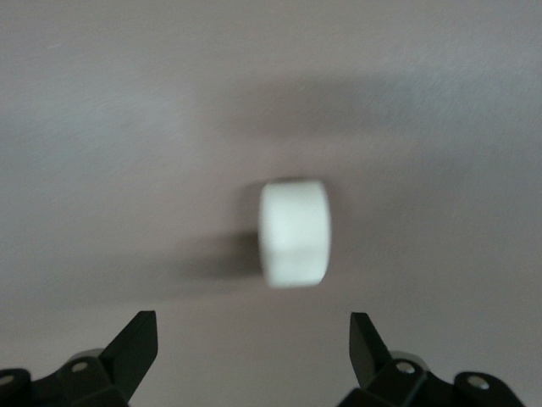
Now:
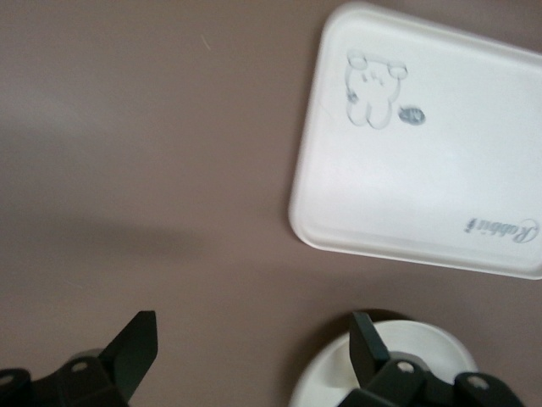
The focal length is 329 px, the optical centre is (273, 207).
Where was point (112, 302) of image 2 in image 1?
[419, 351]
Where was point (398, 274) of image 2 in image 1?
out of view
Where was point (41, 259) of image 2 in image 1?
[333, 327]
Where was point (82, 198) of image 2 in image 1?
[370, 243]
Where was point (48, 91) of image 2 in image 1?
[305, 115]
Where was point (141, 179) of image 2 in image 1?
[439, 198]
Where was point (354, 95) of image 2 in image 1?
out of view
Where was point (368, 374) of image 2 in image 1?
on the gripper
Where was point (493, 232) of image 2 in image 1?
out of view
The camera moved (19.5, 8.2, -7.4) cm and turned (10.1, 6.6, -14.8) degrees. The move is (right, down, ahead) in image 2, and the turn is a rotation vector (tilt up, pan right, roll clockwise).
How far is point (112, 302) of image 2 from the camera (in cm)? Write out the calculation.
In image 1: (419, 351)
Lens distortion: small
Without the rotation = (419, 351) rotated by (-10.1, -6.6, 14.8) degrees = (338, 450)
Disparity in x = 338 - 112 = 226 px
Pixels from centre = 338 - 273 = 65 px
Depth = (focal length · move right - pixels from centre · move ahead) / disparity = (329 · 19.5 - 65 · (-7.4)) / 226 = (6415.5 - (-481)) / 226 = 6896.5 / 226 = 30.5 cm
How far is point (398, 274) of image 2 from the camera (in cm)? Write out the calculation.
In image 1: out of view, so can't triangulate
Depth by eye ≈ 34.0 cm
